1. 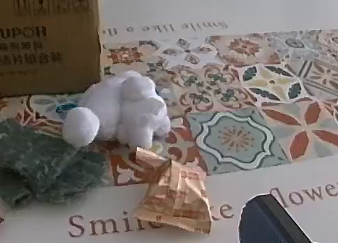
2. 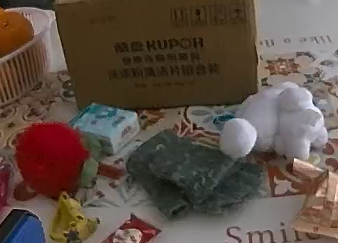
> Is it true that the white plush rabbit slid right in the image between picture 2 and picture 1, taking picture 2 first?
no
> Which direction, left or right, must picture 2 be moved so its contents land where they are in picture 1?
left
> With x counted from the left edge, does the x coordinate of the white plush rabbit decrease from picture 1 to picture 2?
no
